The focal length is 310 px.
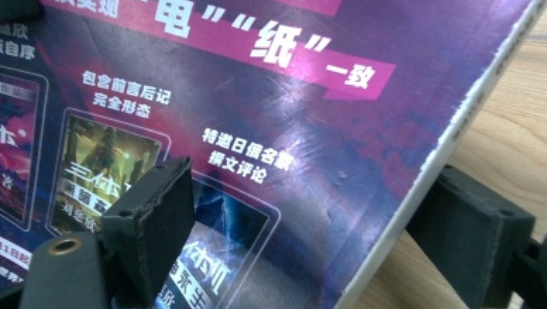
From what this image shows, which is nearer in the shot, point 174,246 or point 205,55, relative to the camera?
point 174,246

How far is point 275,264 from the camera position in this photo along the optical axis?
0.300 feet

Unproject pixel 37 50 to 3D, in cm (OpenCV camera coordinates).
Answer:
(-8.2, -3.6, 10.5)

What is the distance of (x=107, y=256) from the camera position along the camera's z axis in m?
0.061

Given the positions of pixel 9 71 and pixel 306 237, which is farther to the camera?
pixel 9 71

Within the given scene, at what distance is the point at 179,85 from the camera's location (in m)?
0.099

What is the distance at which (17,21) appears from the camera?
103mm

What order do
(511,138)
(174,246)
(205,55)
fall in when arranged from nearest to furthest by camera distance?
(174,246) → (205,55) → (511,138)

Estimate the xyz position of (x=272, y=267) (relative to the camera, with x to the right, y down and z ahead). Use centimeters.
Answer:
(0.0, 3.4, 9.2)

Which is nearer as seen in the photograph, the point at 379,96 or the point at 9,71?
the point at 379,96

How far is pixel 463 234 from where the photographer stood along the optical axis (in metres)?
0.068

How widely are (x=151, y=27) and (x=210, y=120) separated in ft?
0.117

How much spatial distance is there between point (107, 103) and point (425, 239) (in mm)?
108

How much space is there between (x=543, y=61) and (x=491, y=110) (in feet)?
0.138

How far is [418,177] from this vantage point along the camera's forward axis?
0.264 feet

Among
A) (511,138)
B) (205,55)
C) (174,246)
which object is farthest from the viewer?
(511,138)

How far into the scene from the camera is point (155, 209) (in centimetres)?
6.5

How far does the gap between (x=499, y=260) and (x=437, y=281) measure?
0.070 metres

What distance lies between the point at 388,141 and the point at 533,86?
13.2cm

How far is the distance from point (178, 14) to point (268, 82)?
0.036 metres

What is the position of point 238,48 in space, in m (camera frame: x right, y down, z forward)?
(-0.011, -0.032, 0.094)

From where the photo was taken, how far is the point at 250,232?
0.093 metres

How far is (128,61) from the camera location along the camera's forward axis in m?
0.101
